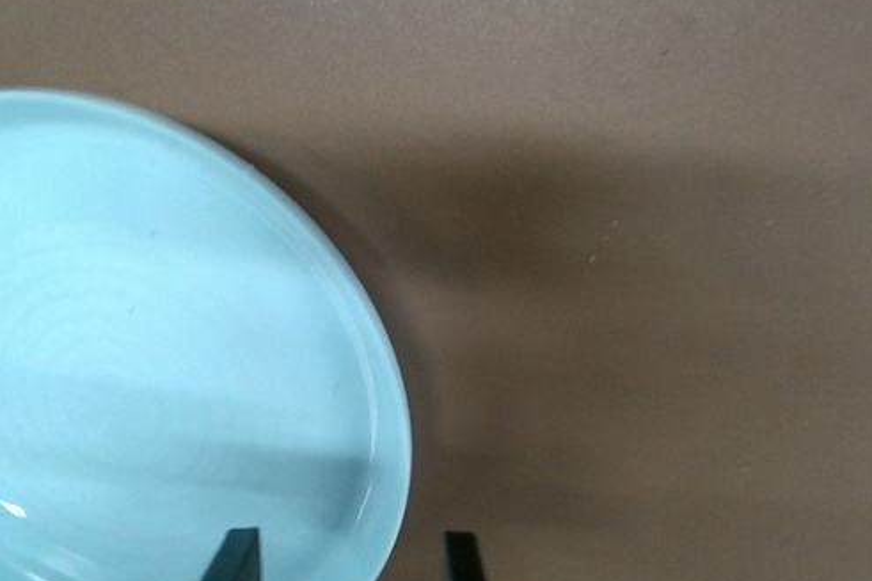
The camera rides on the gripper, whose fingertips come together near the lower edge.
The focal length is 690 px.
(1) What horizontal-and-vertical displacement aligns the gripper with the plate seen at (105, 356) in cm?
Solution: left by 7.6, then up by 4.5
(2) How far does the hand need to go straight ahead to be even with the plate seen at (105, 356) in cm?
Solution: 4.6
